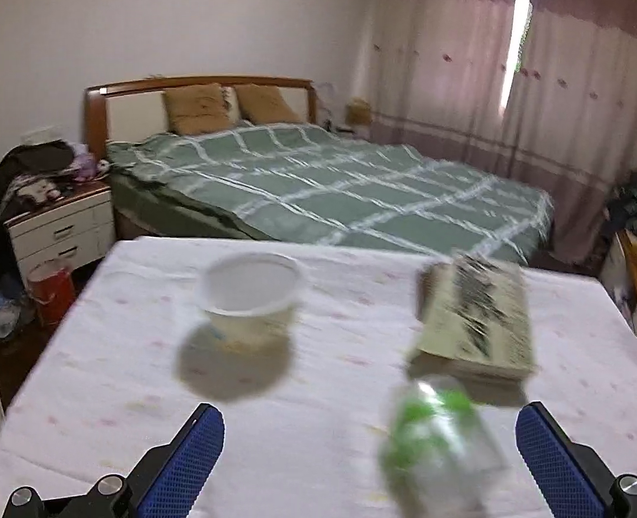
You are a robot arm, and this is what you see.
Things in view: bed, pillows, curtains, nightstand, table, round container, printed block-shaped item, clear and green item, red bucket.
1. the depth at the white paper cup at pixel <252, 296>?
Estimated at 0.31 m.
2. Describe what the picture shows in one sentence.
Two gripper fingers reach over a white-covered table holding a pale round container, a printed block-shaped item and a clear and green item, with a green-covered bed and closed curtains behind.
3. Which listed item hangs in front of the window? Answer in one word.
Curtains
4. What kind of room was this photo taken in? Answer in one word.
Bedroom
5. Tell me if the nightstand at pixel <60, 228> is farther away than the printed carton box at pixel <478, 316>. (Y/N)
Y
